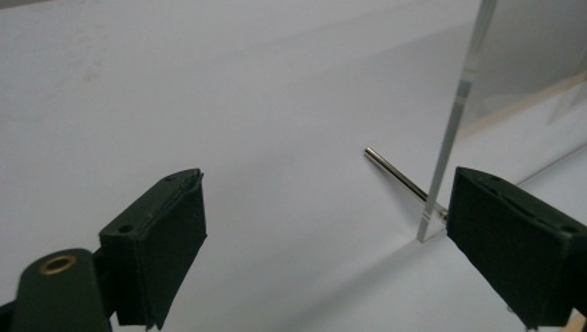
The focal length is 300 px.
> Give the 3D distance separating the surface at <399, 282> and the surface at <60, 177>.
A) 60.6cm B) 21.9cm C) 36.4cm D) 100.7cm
B
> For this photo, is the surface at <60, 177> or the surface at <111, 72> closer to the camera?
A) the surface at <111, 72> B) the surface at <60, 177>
B
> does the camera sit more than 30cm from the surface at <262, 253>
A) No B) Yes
A
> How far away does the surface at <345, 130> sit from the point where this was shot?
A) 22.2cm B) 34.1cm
A
